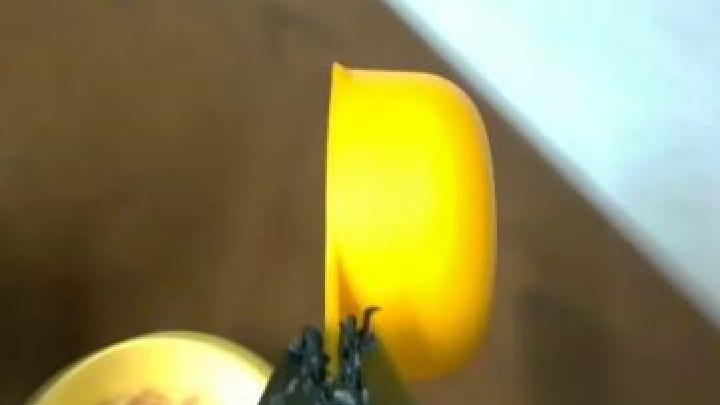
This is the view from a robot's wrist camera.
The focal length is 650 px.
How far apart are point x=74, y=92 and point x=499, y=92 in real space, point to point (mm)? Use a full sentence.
The actual distance between point x=74, y=92 and point x=499, y=92 is close to 312mm.

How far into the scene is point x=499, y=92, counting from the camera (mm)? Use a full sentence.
In this image, the depth of point x=499, y=92 is roughly 498mm.

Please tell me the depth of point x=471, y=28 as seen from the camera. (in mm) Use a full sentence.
Along the camera's viewing axis, point x=471, y=28 is 488mm out.

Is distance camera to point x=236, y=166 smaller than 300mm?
No

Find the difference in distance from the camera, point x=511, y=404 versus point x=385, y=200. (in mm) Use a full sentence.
How much farther point x=511, y=404 is than point x=385, y=200 from the camera: 278mm.

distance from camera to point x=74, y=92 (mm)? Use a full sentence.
The image puts point x=74, y=92 at a depth of 436mm.

